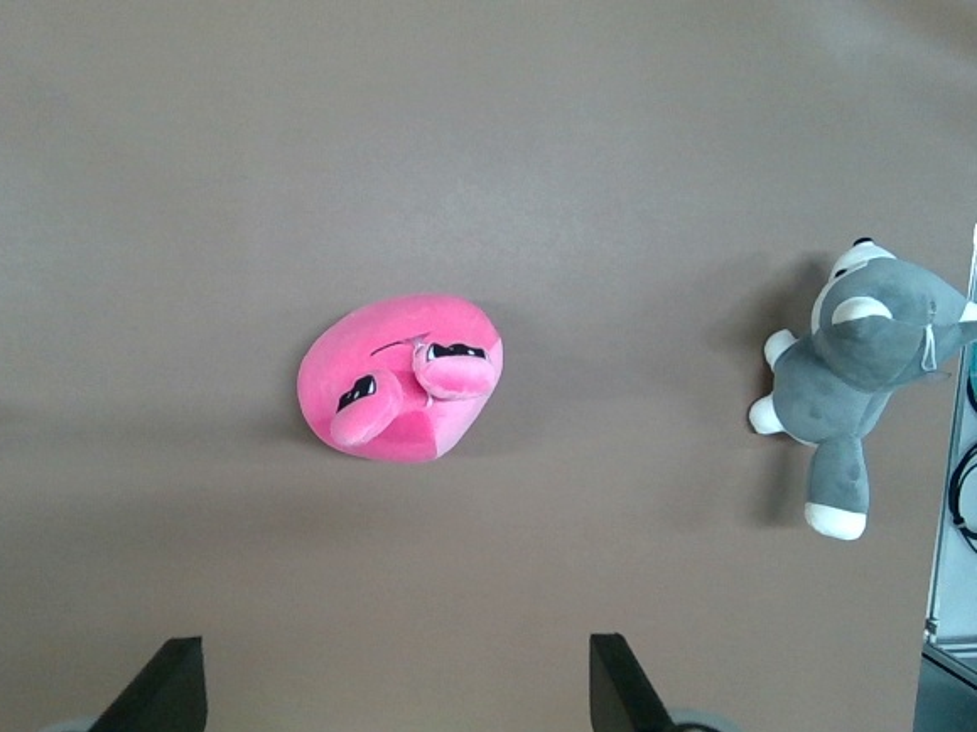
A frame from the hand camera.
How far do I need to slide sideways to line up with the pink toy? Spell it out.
Two centimetres to the left.
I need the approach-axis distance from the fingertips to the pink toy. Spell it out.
Thirty-three centimetres.
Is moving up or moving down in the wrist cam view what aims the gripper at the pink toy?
Up.
